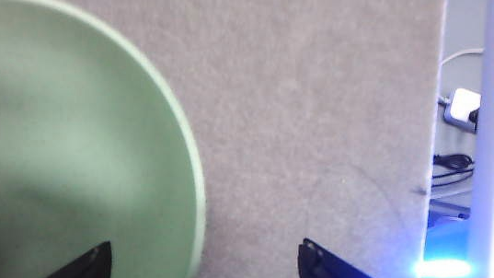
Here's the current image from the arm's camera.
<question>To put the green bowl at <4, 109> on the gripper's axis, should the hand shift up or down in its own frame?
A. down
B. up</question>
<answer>B</answer>
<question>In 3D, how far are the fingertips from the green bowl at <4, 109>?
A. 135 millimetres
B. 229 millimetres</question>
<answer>A</answer>
